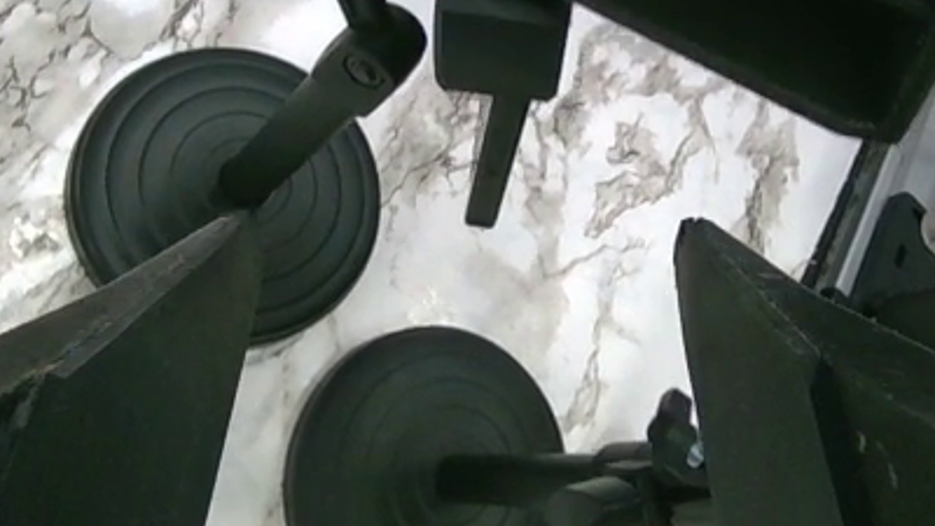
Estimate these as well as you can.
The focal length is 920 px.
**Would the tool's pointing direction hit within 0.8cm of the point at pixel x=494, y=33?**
No.

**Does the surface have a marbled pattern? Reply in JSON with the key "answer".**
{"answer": "yes"}

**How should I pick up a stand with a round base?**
Grip its arm firmly, keep it upright

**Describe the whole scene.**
Two dark stands with round, disc-like bases sit on a white surface with grey-brown veining. A dark blocky part with a narrow tab hangs into view at the top, and another large dark object fills the top right corner. Two dark gripper fingers reach in from the left and right sides.

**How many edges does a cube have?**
Twelve edges

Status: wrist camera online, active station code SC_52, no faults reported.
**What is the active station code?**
The active station code is SC_52.

